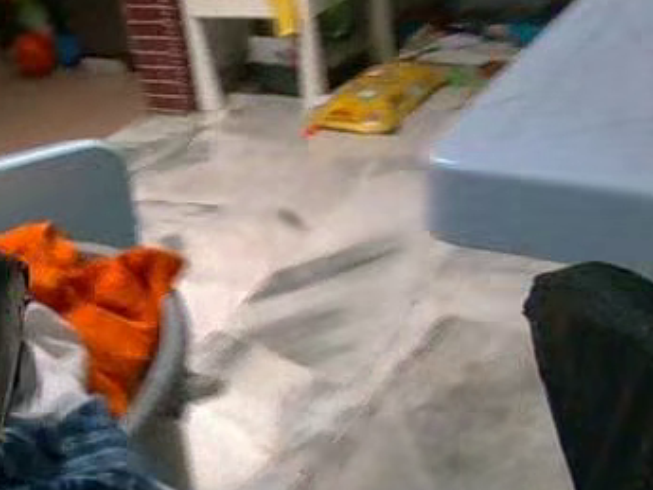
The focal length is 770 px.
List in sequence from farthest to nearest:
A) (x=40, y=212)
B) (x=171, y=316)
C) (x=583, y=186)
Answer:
(x=40, y=212) > (x=171, y=316) > (x=583, y=186)

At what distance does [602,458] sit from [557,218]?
0.798 ft

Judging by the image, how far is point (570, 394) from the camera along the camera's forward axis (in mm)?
94

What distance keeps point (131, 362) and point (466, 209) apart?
0.25 metres

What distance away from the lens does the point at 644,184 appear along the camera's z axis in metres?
0.30

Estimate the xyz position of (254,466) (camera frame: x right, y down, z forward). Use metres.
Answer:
(-0.105, 0.318, 1.092)

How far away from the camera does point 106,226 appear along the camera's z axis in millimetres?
667

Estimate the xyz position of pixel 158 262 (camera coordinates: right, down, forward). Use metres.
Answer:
(-0.114, 0.012, 0.507)

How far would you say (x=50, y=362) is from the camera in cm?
37.1

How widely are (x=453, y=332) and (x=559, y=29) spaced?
871 mm

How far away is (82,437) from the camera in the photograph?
1.031ft

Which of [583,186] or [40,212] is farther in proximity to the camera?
[40,212]

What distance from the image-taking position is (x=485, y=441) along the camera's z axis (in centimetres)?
109.1

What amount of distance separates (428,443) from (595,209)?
2.766ft

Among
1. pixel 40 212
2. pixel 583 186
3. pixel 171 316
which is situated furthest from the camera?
pixel 40 212

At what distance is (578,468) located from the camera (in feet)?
0.31

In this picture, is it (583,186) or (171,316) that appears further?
(171,316)

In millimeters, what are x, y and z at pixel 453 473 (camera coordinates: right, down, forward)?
(164, 306, 1051)

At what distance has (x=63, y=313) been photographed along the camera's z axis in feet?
1.73

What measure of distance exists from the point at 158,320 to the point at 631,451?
0.44 meters

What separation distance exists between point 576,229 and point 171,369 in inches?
10.23

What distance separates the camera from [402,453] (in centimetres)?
108.9
